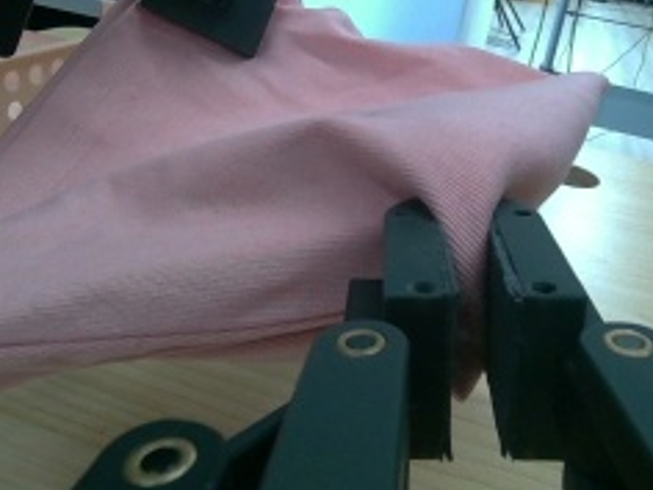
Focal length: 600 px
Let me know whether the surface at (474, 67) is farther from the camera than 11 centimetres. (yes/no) Yes
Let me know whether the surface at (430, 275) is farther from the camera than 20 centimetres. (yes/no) No
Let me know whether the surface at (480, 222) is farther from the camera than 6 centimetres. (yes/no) Yes
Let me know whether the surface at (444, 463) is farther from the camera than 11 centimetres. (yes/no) Yes
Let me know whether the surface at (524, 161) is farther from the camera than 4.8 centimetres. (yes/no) Yes
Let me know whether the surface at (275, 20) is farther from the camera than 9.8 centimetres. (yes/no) Yes
